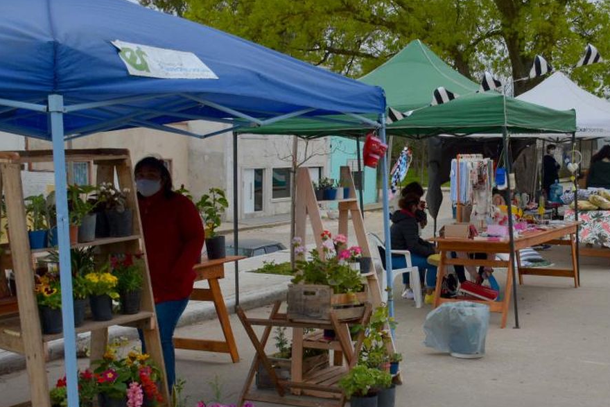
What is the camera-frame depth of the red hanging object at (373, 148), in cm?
655.5
